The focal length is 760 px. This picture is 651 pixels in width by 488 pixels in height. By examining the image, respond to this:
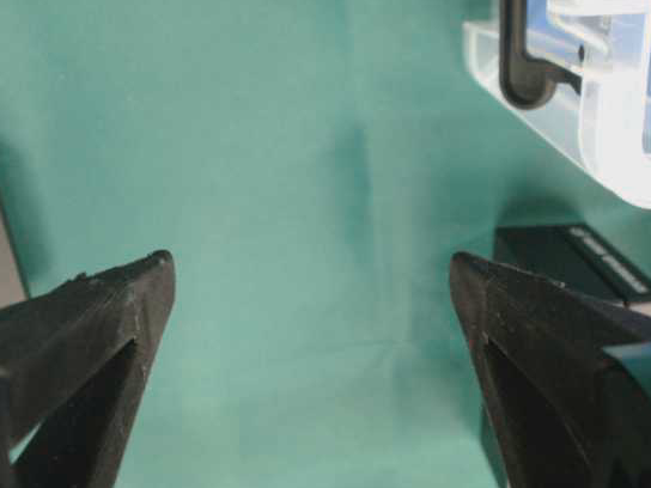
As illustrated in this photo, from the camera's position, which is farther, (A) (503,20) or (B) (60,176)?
(B) (60,176)

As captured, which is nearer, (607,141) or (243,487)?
(607,141)

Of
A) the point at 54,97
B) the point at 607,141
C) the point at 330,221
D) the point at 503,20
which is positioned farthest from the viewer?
the point at 330,221

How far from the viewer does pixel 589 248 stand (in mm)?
386

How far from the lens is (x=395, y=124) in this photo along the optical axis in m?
0.382

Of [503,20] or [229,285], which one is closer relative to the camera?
[503,20]

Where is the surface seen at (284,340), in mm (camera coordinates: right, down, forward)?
(-23, 53, 421)

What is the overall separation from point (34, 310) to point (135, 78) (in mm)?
256

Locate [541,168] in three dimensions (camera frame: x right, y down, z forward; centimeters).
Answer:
(11.3, -4.0, 40.1)

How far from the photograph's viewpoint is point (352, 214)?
397 millimetres

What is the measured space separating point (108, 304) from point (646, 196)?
17.1cm

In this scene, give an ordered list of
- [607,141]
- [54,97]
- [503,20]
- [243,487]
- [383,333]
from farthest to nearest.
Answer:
1. [243,487]
2. [383,333]
3. [54,97]
4. [503,20]
5. [607,141]

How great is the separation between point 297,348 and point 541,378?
316 mm

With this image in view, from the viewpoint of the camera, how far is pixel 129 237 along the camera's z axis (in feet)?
1.268

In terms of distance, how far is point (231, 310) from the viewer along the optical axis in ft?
1.345

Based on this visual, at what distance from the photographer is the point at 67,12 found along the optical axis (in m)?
0.341

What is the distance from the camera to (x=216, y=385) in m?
0.428

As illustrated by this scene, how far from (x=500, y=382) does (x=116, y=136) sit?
0.898 feet

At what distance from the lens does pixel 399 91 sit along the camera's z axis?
375 mm

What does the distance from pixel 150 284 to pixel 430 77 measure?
10.17 inches

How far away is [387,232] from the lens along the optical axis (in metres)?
0.404

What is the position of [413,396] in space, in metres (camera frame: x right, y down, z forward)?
(0.051, 0.089, 0.447)
